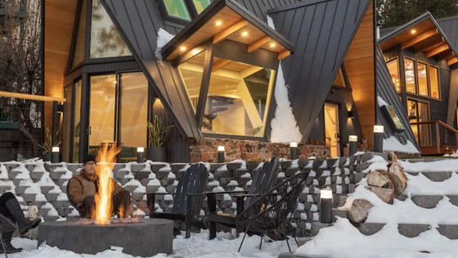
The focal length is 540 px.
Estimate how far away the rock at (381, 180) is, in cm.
489.1
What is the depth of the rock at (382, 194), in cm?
485.2
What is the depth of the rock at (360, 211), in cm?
465.6
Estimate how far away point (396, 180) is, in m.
4.973
